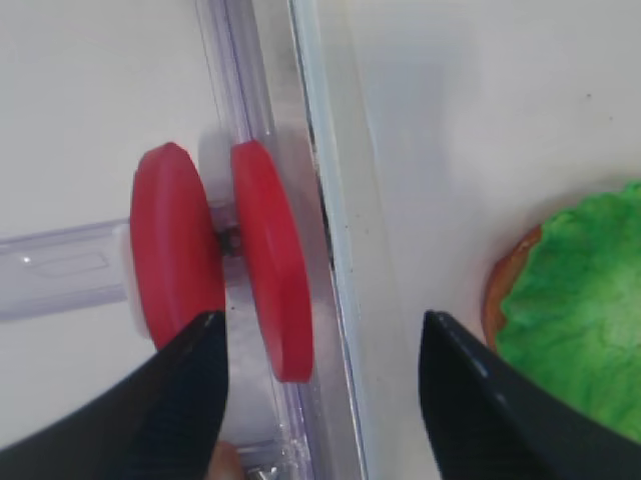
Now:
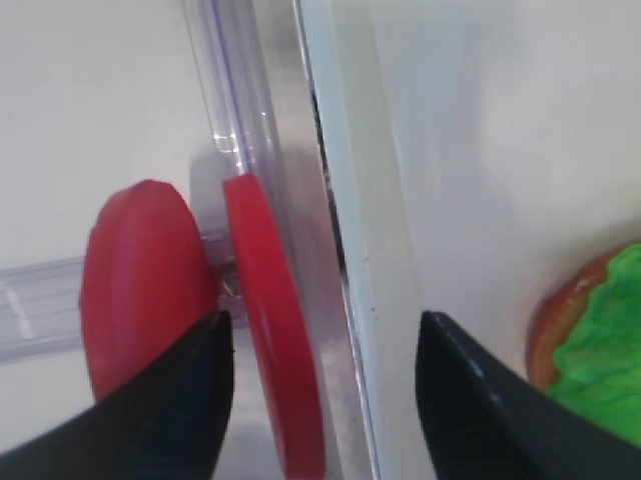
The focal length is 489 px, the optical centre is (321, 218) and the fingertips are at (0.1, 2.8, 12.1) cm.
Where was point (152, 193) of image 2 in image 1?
[176, 155]
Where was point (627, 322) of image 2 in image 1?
[559, 275]
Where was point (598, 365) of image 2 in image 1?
[537, 312]
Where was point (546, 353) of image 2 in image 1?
[495, 304]
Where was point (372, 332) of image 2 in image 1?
[351, 289]
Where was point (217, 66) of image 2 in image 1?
[224, 60]
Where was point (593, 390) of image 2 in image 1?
[534, 335]
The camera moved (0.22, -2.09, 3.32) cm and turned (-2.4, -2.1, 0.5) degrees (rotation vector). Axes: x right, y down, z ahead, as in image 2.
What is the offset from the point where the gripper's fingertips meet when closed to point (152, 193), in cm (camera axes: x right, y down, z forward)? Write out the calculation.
Match in image 1: (176, 155)
Lens distortion: small
Without the rotation = (176, 155) rotated by (2.4, 2.1, -0.5) degrees = (194, 136)
Shift in y = 136 - 193 = -57 px
Pixels from centre = 136 - 218 = -82 px
Depth = (focal length × move down - pixels from centre × move ahead) / shift = (489 × (-2.09) - (-82) × 3.32) / (-57) = (-1022.01 - (-272.24)) / (-57) = -749.77 / (-57) = 13.2 cm
Right of the camera = (x - centre x) × depth / focal length = (152 - 321) × 13.2 / 489 = -4.6 cm
Down from the camera = (y - centre y) × depth / focal length = (193 - 218) × 13.2 / 489 = -0.7 cm
From the fingertips = (right, down, depth) - fingertips = (-4.6, -0.7, 13.2) - (0.1, 2.8, 12.1) = (-4.7, -3.5, 1.1) cm
Would the fingertips close on that exact spot? no
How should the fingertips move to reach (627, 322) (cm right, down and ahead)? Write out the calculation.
Match in image 1: (559, 275)
Lens distortion: small
Without the rotation = (559, 275) rotated by (2.4, 2.1, -0.5) degrees = (581, 253)
Shift in y = 253 - 322 = -69 px
Pixels from centre = 253 - 218 = 35 px
Depth = (focal length × move down - pixels from centre × move ahead) / shift = (489 × (-2.09) - 35 × 3.32) / (-69) = (-1022.01 - 116.2) / (-69) = -1138.21 / (-69) = 16.5 cm
Right of the camera = (x - centre x) × depth / focal length = (627 - 321) × 16.5 / 489 = 10.3 cm
Down from the camera = (y - centre y) × depth / focal length = (322 - 218) × 16.5 / 489 = 3.5 cm
From the fingertips = (right, down, depth) - fingertips = (10.3, 3.5, 16.5) - (0.1, 2.8, 12.1) = (10.2, 0.7, 4.4) cm
Would the fingertips close on that exact spot? no
